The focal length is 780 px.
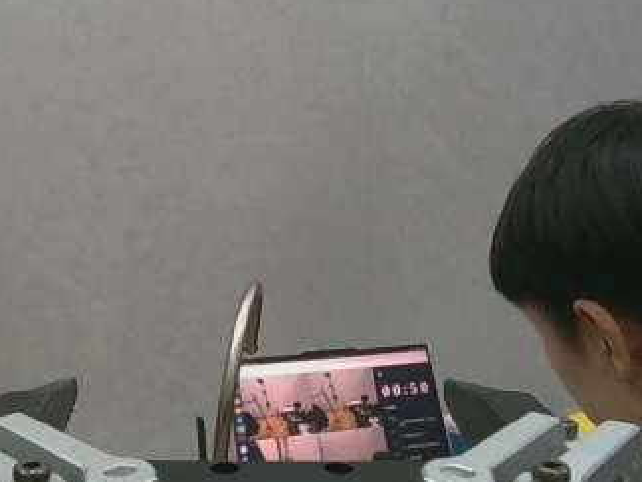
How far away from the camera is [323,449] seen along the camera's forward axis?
47.41 inches

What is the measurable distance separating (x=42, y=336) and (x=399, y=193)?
2.323 feet

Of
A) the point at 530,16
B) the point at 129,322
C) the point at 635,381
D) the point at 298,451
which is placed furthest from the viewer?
the point at 530,16

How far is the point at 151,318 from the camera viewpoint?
1.380m

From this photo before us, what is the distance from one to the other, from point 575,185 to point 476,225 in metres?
0.990

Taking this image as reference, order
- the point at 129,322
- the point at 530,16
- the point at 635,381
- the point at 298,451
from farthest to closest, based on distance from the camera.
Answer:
the point at 530,16
the point at 129,322
the point at 298,451
the point at 635,381

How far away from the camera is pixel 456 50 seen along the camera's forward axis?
153.3 cm

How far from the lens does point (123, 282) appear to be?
1.368 meters

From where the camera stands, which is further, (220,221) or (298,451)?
(220,221)

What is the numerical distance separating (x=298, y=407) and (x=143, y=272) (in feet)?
1.256

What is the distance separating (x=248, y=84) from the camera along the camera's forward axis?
142.7cm

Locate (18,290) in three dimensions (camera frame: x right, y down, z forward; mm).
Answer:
(-532, 88, 1320)

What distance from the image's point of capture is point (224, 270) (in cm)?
141.5

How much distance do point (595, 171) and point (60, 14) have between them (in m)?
1.083

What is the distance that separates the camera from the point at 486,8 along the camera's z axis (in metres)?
1.549

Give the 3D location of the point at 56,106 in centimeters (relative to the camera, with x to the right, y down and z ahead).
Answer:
(-47.2, -24.1, 133.7)

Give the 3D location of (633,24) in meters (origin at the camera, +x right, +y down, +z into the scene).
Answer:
(0.623, -0.437, 1.630)

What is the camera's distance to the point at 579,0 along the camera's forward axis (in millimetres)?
1600

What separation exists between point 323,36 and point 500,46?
354 millimetres

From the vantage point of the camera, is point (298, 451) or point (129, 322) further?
point (129, 322)

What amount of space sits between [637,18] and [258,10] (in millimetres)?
775

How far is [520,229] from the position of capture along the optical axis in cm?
58.4
